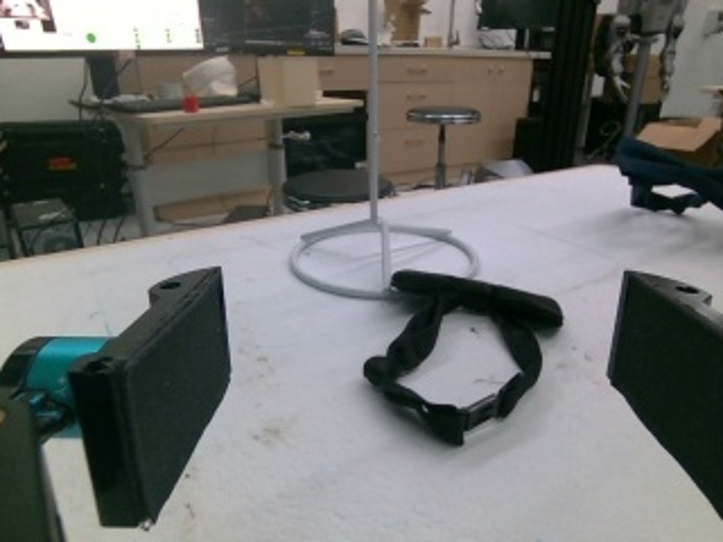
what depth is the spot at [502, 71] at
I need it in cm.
322.1 cm.
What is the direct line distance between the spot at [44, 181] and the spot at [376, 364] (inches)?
106.9 in.
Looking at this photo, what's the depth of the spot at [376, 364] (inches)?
8.6 in.
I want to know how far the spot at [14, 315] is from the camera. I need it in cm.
28.8 cm.
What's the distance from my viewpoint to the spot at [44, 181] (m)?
2.398 m.
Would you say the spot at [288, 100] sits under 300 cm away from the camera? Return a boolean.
True
